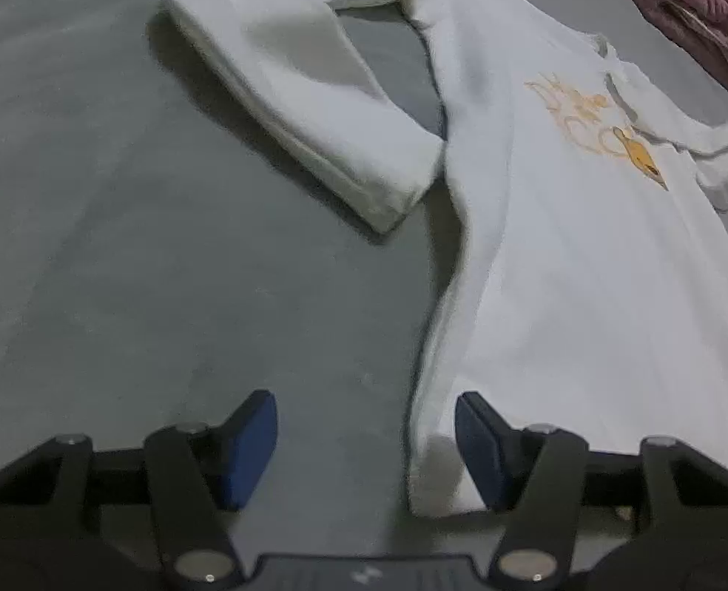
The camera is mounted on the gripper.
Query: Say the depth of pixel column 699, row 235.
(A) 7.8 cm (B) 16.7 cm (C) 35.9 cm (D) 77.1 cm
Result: C
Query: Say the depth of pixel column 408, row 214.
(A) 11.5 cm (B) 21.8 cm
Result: B
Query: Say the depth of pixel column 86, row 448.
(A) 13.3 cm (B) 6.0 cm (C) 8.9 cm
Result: C
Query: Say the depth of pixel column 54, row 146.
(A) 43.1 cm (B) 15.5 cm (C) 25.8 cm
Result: B
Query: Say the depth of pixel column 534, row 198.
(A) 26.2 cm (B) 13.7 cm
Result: A
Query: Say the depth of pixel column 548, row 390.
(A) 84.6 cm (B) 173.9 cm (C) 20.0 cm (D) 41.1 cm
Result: C
